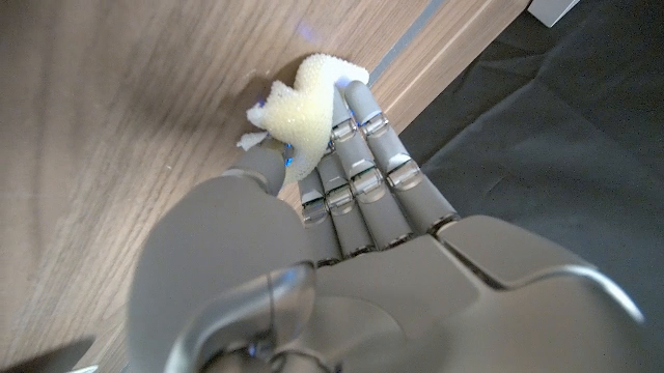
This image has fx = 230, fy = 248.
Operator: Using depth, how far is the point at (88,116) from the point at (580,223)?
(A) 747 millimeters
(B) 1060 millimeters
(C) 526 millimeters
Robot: (C) 526 millimeters
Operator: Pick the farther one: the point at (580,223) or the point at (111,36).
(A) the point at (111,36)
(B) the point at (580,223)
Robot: (B) the point at (580,223)
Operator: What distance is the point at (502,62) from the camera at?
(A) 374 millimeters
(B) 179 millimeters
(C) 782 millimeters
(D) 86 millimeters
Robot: (A) 374 millimeters
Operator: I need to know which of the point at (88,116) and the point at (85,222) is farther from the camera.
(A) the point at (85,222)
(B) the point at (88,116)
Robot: (A) the point at (85,222)
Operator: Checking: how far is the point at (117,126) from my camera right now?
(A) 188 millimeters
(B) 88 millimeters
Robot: (B) 88 millimeters
